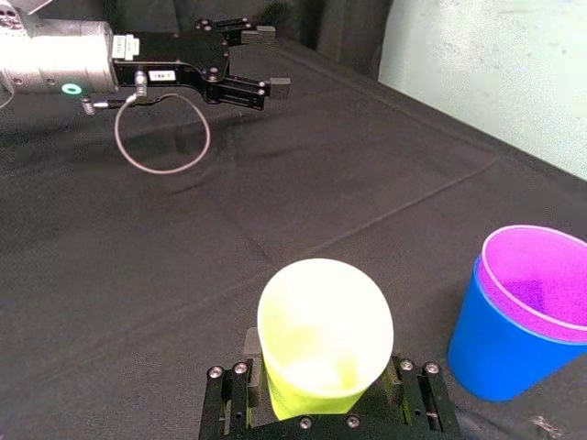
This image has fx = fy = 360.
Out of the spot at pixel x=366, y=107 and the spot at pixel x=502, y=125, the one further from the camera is the spot at pixel x=502, y=125.
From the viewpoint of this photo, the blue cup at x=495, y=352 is 18cm away.
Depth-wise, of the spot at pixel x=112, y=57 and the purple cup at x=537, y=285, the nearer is the purple cup at x=537, y=285.
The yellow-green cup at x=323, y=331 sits 18cm from the camera.
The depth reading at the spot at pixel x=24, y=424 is 20cm.
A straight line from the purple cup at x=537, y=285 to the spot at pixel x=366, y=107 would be 38cm long.
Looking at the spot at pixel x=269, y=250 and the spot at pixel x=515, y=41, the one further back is the spot at pixel x=515, y=41.
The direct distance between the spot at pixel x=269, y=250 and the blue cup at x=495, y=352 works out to 18cm.
